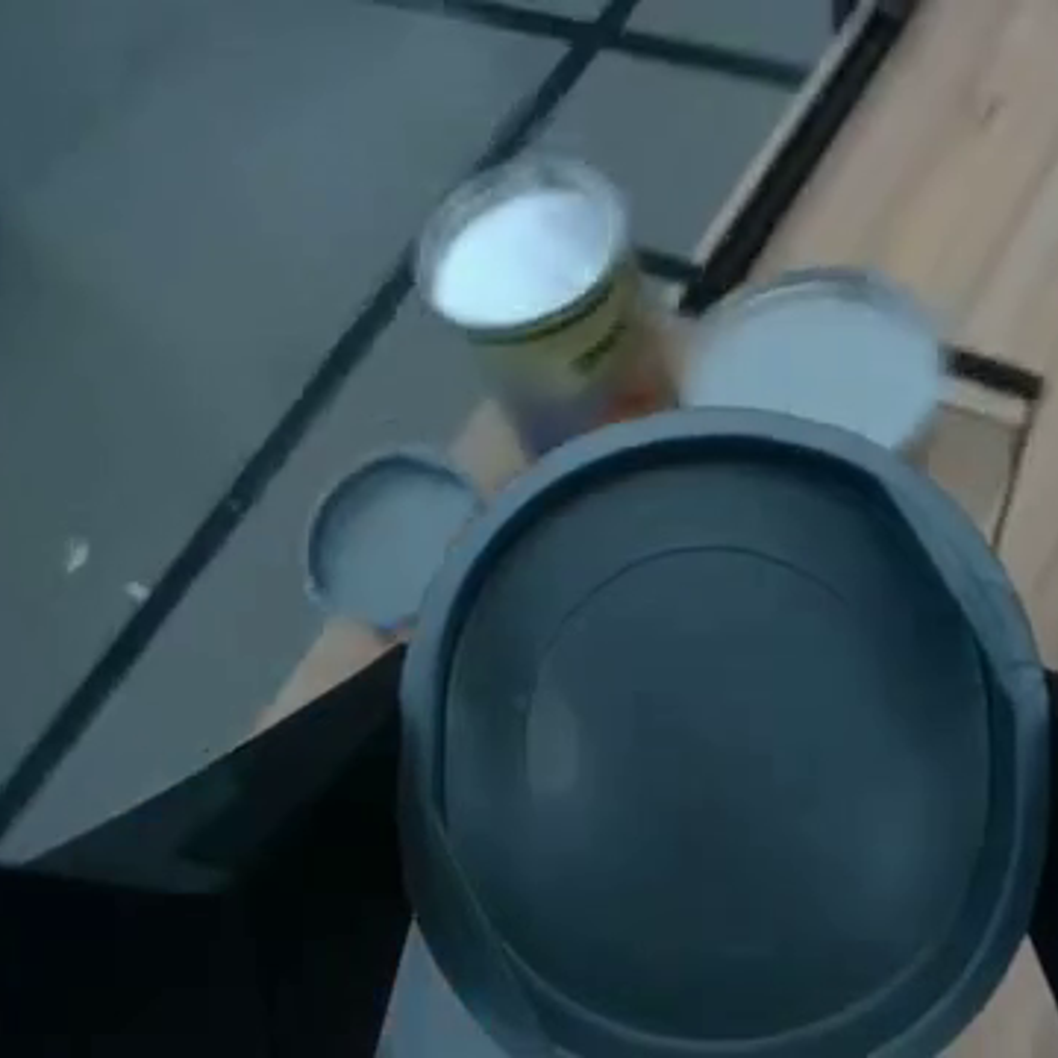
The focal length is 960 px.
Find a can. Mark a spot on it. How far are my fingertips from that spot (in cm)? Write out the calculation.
Where the fingertips would meet: at (726, 704), depth ≈ 11.0 cm
Can: at (530, 277), depth ≈ 28.0 cm
Ahead = object depth - fingertip depth = 28.0 - 11.0 = 17.0 cm
Right of the fingertips ≈ -4.2 cm
Down from the fingertips ≈ -9.6 cm
Distance = √(ahead² + right² + down²) = √(17.0² + (-4.2)² + (-9.6)²) = 20.0 cm
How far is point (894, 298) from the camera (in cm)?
24.9
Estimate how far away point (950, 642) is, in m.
0.096
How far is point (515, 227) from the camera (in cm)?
29.0
